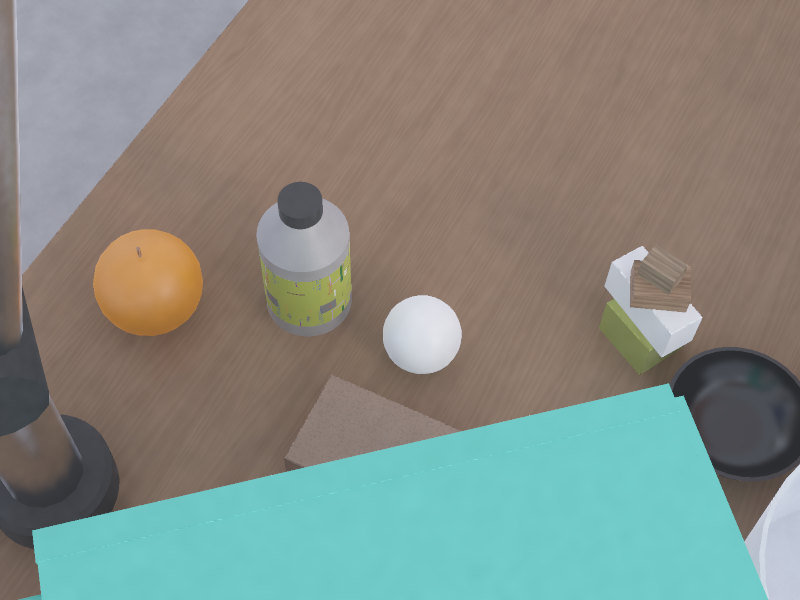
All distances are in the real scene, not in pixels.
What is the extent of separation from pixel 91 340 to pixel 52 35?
1.272 metres

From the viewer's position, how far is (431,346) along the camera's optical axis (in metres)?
0.853

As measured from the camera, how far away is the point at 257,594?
1.278 ft

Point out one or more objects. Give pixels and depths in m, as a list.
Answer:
- bowl [743, 411]: 0.879 m
- block [662, 269]: 0.819 m

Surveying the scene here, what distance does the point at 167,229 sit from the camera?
95.7 centimetres

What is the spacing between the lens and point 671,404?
1.396ft

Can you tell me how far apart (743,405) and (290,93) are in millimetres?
448

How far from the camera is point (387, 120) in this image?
1.016 meters

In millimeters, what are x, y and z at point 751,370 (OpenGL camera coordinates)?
(255, -51, -884)

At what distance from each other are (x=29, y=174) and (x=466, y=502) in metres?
1.617

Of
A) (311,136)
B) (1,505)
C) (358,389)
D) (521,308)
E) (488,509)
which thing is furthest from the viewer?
(311,136)

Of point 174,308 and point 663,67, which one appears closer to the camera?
point 174,308

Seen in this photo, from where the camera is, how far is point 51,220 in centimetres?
184.4

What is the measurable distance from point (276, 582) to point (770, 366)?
1.888ft

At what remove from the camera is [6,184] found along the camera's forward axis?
539mm

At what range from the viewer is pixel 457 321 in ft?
2.859

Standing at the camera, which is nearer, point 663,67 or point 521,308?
point 521,308

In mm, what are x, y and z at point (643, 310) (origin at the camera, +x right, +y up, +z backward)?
(170, -7, -852)
